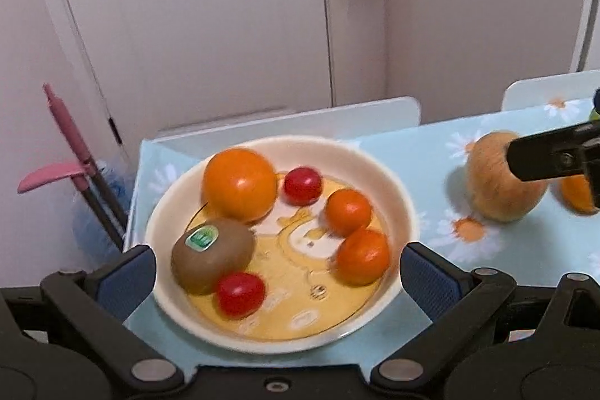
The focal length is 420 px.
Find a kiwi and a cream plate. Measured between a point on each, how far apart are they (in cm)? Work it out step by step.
Kiwi: pixel (213, 262), depth ≈ 27.4 cm
Cream plate: pixel (387, 184), depth ≈ 31.9 cm
Offset across the image ≈ 13.8 cm
Depth offset = 31.9 - 27.4 = 4.5 cm
Total distance = √(offset across the image² + depth offset²) = √(13.8² + 4.5²) = 14.5 cm
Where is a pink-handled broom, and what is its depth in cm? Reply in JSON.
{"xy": [66, 126], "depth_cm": 46.1}
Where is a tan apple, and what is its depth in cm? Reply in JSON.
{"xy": [501, 184], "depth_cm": 27.7}
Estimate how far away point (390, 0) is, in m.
1.173
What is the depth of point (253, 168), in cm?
32.4
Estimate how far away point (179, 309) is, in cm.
25.3
